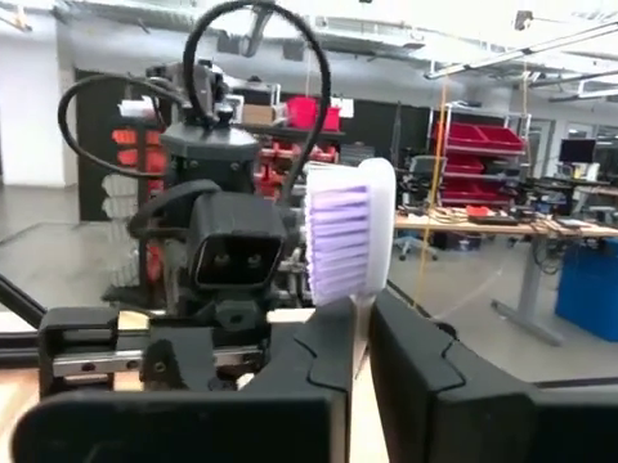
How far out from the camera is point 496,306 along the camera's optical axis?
3.174m

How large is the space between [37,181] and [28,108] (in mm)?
860

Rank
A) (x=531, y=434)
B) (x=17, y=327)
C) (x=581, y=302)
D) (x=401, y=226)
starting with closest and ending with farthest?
1. (x=531, y=434)
2. (x=17, y=327)
3. (x=401, y=226)
4. (x=581, y=302)

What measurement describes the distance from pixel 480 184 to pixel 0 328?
4.779 metres

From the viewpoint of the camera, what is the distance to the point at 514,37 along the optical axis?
4707mm

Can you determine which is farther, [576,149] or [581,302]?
[576,149]

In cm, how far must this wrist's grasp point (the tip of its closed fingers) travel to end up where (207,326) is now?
14.6

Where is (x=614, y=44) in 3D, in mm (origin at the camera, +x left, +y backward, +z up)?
(-3582, -4749, 2195)

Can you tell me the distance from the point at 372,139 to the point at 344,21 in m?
1.418

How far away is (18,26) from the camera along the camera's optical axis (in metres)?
4.700

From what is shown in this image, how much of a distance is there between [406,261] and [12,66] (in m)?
4.934

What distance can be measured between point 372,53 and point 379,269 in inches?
222.24

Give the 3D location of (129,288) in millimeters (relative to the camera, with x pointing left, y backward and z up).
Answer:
(1159, -2691, -370)

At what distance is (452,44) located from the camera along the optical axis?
513.8 cm

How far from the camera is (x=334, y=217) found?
0.091 metres

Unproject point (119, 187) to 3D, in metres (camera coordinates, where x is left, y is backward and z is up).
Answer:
(1.167, -2.566, 0.273)

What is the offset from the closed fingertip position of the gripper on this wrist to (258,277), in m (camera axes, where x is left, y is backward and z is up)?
(0.042, -0.135, -0.008)

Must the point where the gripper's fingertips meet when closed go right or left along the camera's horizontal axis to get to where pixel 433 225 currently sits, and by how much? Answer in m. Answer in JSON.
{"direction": "right", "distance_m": 0.691}

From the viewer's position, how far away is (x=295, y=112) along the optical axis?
2222 mm

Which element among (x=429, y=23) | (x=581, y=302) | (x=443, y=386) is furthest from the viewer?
(x=429, y=23)

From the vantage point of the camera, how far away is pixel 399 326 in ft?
0.263

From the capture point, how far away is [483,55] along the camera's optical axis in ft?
16.930

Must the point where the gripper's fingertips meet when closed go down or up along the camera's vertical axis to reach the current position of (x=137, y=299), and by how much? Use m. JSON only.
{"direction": "down", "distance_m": 0.409}

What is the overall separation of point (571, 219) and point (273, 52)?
12.459ft

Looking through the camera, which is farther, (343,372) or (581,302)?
(581,302)

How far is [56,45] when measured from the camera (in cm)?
482.4

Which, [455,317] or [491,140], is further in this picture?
[491,140]
